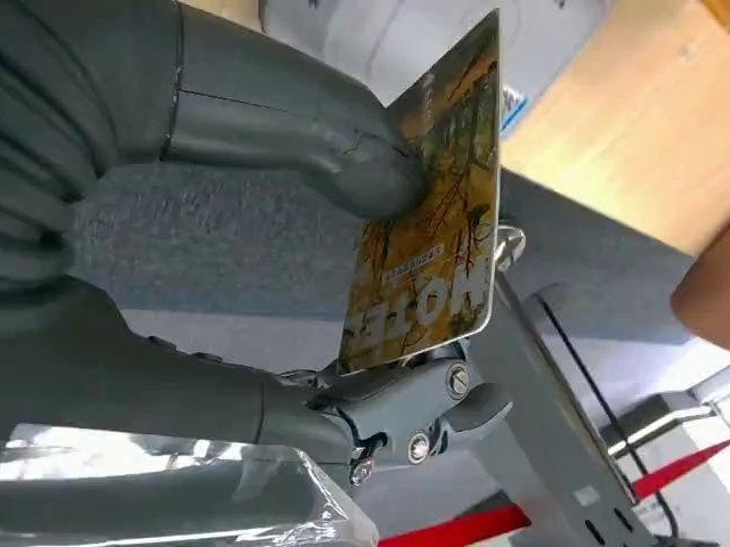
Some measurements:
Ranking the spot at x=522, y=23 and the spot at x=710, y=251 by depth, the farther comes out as the spot at x=710, y=251.
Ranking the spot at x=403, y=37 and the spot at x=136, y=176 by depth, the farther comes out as the spot at x=136, y=176.
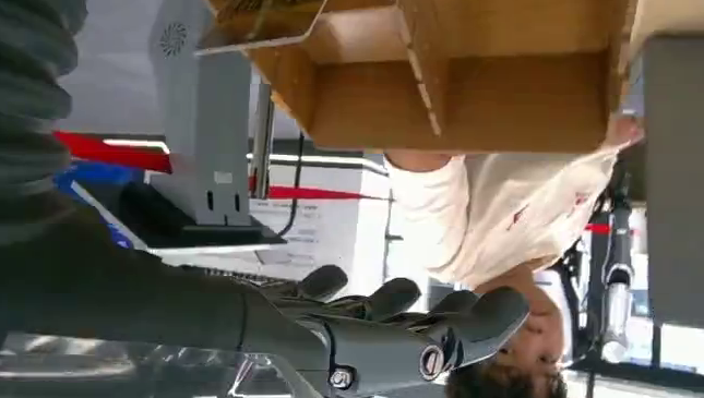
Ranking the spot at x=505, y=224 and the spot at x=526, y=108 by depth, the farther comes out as the spot at x=505, y=224.
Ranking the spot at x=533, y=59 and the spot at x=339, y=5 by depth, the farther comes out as the spot at x=533, y=59.
